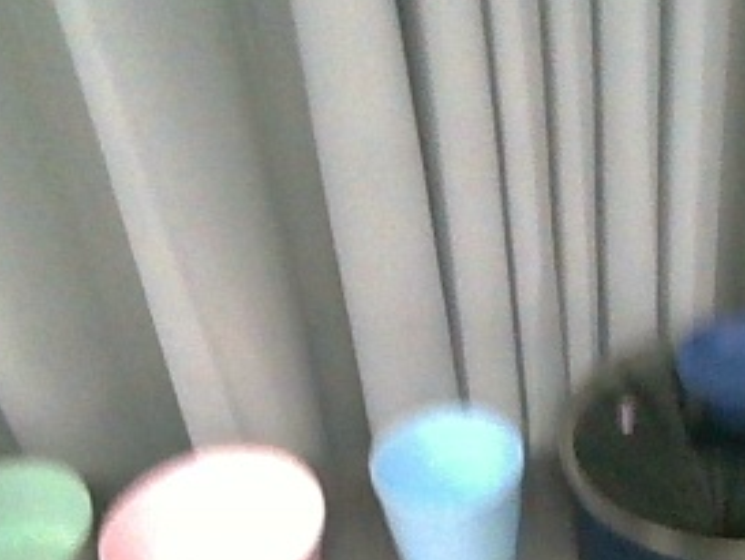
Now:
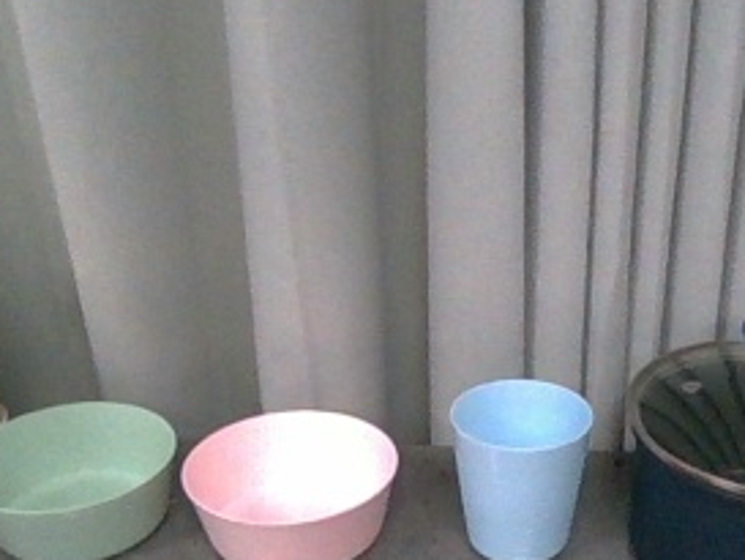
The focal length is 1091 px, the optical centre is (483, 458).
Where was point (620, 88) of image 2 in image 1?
[519, 88]
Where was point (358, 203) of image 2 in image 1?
[252, 226]
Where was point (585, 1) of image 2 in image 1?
out of view
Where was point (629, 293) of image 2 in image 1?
[558, 293]
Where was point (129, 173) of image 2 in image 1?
out of view
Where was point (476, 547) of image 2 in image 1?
out of view
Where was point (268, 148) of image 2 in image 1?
[139, 188]
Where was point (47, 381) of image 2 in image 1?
out of view
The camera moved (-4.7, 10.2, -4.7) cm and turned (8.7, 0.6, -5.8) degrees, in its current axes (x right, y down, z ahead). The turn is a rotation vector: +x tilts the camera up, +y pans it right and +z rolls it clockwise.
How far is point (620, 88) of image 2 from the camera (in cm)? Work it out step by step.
Same point in image 1: (519, 88)
Lens distortion: small
Without the rotation = (519, 88) rotated by (-8.7, -0.6, 5.8) degrees = (534, 269)
Shift in y = 269 - 88 = 181 px
Pixels from centre = 269 - 458 = -189 px
Depth = (focal length * move down - pixels from centre * move ahead) / shift = (1091 * 10.2 - (-189) * (-4.7)) / 181 = (11128.2 - 888.3) / 181 = 10239.9 / 181 = 56.6 cm
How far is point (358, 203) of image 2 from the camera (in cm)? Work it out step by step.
Same point in image 1: (252, 226)
Lens distortion: small
Without the rotation = (252, 226) rotated by (-8.7, -0.6, 5.8) degrees = (261, 372)
Shift in y = 372 - 203 = 169 px
Pixels from centre = 372 - 458 = -86 px
Depth = (focal length * move down - pixels from centre * move ahead) / shift = (1091 * 10.2 - (-86) * (-4.7)) / 169 = (11128.2 - 404.2) / 169 = 10724 / 169 = 63.5 cm
